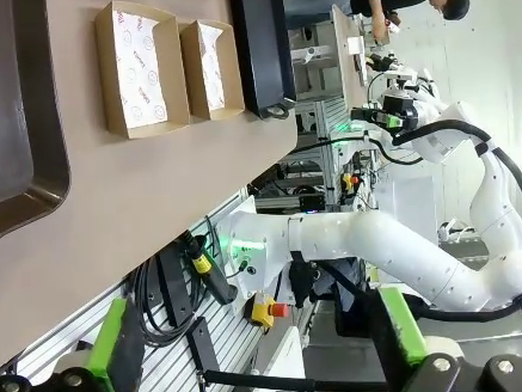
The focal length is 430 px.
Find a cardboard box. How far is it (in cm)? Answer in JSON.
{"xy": [116, 87], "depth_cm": 41.2}
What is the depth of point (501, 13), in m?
4.251
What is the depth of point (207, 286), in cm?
86.0
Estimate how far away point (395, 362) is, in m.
0.105
